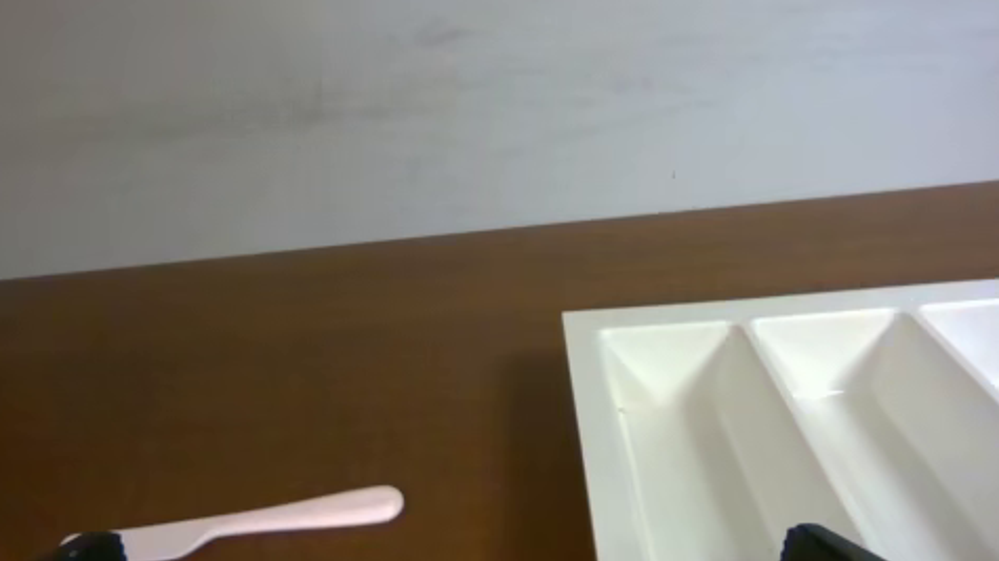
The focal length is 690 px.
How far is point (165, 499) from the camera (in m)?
0.355
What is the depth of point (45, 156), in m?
0.581
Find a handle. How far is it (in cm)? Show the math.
Pixel: (364, 507)
Edge pixels: (210, 528), (401, 501)
Apparent size = sqrt((401 - 210)**2 + (528 - 501)**2) = 193 px
Physical size ~ 9.4 cm
Distance from the camera = focal length * physical size / apparent size = 690 * 9.4 / 193 = 33.6 cm
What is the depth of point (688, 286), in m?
0.480
